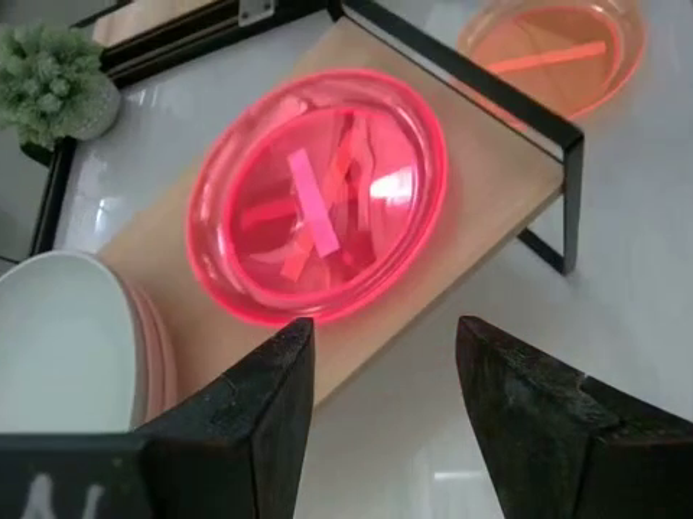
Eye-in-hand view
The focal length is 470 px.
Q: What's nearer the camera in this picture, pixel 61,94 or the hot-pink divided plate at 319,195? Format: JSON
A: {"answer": "hot-pink divided plate at 319,195"}
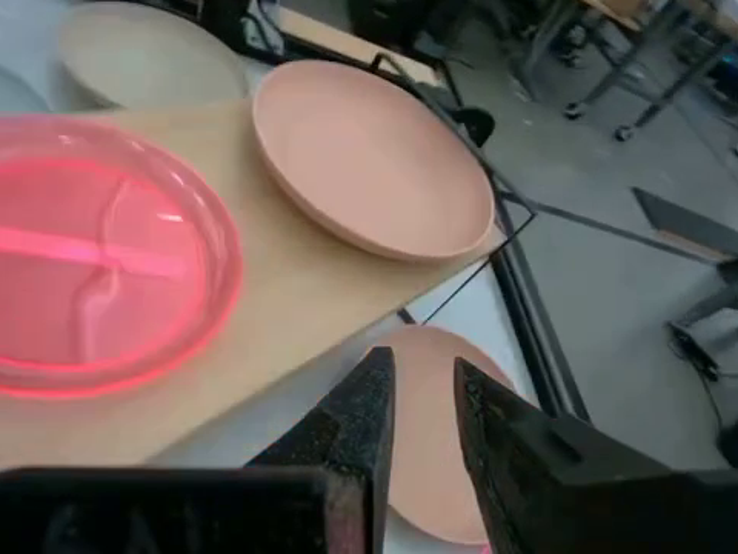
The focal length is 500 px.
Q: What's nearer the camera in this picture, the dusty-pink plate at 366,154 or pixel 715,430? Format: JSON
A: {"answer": "dusty-pink plate at 366,154"}
